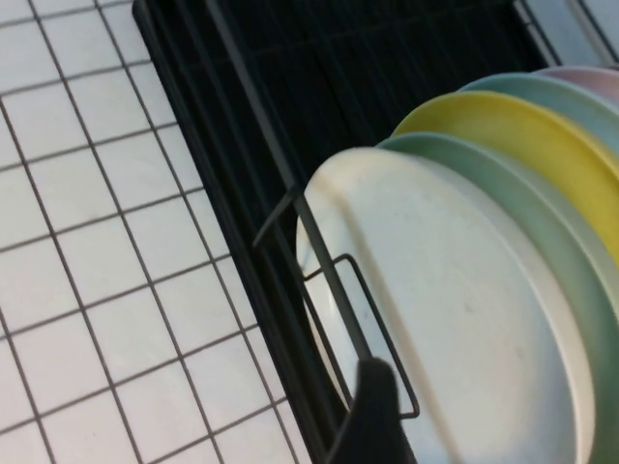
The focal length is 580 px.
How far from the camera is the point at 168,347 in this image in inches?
12.73

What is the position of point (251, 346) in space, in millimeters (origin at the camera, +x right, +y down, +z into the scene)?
(-29, 62, 336)

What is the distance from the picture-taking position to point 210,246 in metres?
0.347

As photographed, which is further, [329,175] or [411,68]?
[411,68]

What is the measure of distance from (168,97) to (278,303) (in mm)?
144

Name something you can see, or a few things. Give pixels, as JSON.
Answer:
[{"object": "whitish plate", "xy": [456, 299]}]

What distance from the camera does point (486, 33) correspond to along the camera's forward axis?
444 millimetres

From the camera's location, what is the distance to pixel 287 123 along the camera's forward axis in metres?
0.371

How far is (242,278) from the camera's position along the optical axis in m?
0.345

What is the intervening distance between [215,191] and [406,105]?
5.88 inches

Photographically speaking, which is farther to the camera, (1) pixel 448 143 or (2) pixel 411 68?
(2) pixel 411 68

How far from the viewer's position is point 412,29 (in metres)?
0.426

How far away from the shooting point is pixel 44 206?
1.060 feet

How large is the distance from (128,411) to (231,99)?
0.629ft

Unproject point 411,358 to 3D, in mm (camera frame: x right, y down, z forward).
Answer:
(50, 55, 268)

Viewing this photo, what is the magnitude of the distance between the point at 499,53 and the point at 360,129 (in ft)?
0.459

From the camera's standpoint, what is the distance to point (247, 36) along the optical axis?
1.243ft
